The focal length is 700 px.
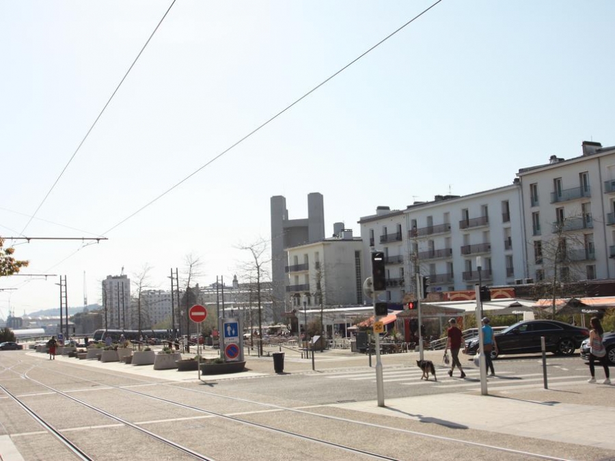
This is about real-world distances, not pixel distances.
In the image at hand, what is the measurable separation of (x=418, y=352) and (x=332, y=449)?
92.9 feet

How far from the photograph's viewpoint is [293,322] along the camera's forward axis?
75.4m

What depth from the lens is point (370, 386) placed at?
19.9 metres

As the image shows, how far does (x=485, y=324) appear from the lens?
67.8 ft

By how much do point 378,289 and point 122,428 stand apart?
6.04 meters

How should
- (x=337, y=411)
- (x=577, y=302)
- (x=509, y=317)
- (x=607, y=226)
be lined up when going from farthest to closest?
(x=607, y=226), (x=509, y=317), (x=577, y=302), (x=337, y=411)

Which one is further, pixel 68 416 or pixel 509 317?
pixel 509 317

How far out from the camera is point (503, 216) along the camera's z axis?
6425cm

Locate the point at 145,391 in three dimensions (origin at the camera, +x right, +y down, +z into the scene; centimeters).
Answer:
(-494, 491, 2131)

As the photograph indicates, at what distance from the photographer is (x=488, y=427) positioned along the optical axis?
11.8 metres

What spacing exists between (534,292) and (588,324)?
1155 cm

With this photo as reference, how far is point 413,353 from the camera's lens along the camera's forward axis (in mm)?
36469

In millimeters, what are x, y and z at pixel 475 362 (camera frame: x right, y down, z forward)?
(4117, 3223, 17125)

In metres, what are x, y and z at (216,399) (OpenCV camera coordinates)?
(-2.34, 4.36, 18.11)

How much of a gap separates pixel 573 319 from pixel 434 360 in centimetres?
1443

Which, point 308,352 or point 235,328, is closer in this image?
point 235,328

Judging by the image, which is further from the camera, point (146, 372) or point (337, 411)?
point (146, 372)

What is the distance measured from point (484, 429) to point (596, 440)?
1904mm

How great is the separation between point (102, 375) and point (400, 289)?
50046mm

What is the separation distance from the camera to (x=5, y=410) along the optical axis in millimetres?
17281

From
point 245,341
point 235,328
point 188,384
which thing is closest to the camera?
point 188,384

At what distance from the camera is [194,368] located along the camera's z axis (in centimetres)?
3055

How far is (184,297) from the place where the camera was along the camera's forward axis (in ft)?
244
